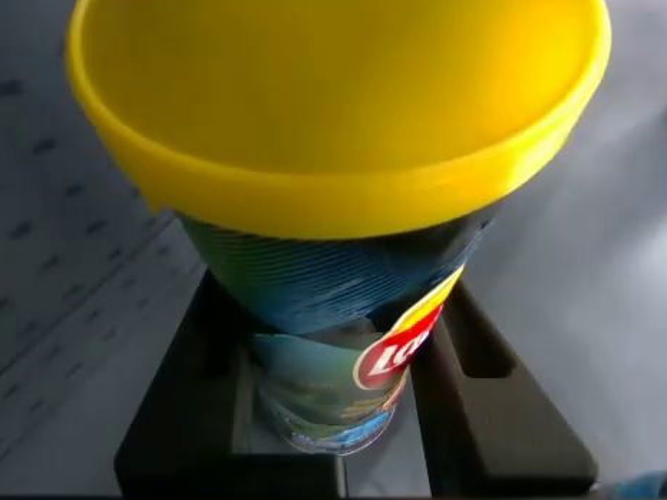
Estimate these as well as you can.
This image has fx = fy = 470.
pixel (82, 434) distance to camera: 9.2 inches
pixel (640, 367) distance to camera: 10.0 inches
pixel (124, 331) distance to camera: 10.5 inches
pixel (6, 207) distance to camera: 7.1 inches
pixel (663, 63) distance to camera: 16.0 inches
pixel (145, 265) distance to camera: 10.3 inches
